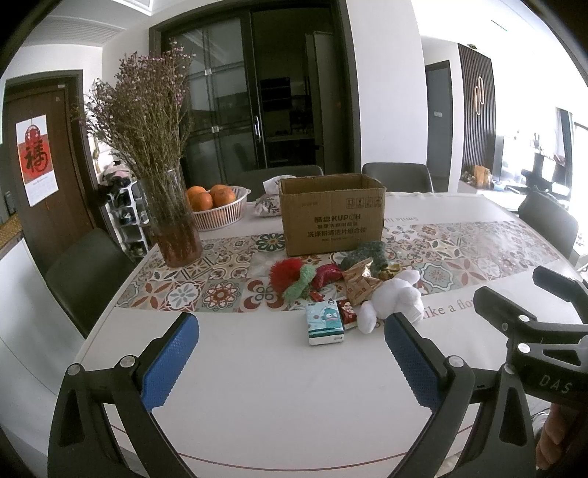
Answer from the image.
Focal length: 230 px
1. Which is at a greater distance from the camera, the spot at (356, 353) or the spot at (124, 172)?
the spot at (124, 172)
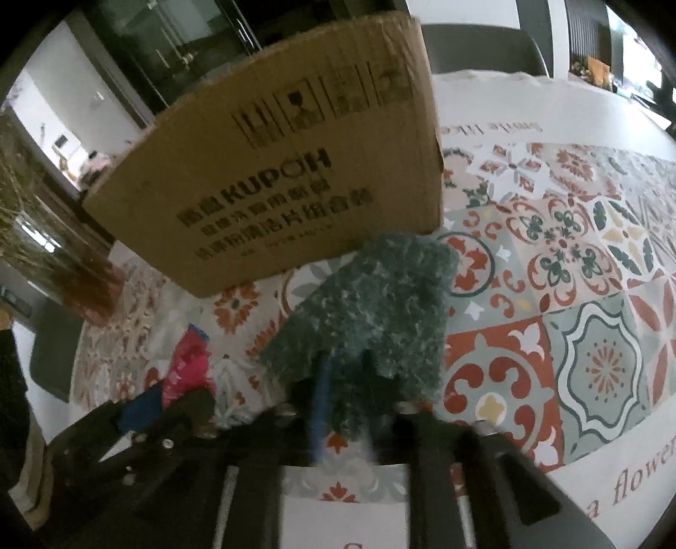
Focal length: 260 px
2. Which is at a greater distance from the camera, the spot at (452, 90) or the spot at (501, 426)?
the spot at (452, 90)
